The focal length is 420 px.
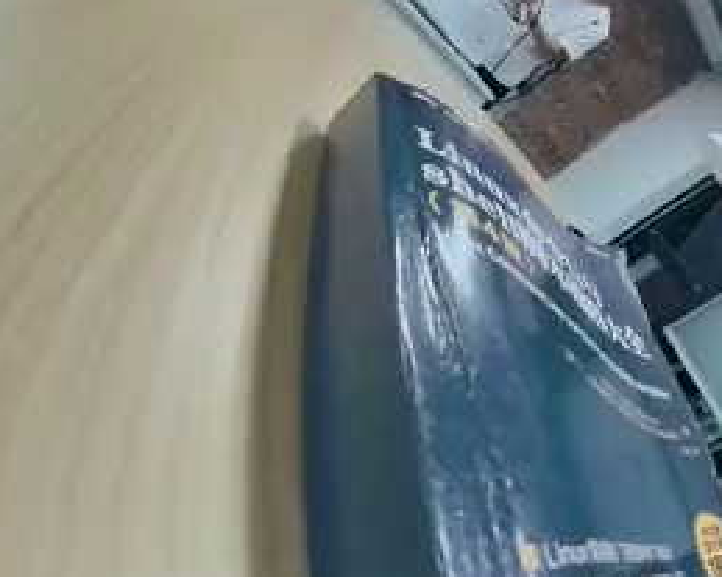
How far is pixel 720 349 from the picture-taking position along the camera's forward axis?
196.9 centimetres

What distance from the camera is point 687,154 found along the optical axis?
2698 millimetres

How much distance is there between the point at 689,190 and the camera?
269.1cm

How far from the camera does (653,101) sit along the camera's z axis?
3347mm

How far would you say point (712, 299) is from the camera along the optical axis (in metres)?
2.175

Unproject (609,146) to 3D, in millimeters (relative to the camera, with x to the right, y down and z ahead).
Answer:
(2076, -1442, 3514)

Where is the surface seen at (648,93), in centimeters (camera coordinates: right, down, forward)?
(232.7, -197.7, 331.9)

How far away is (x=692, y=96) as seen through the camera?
9.879 ft

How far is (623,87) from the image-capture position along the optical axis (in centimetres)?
333.9

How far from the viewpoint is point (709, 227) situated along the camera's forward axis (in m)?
2.573

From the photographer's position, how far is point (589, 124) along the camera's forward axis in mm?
3584

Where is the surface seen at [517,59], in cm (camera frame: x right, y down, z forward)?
(62.2, -110.4, 191.9)
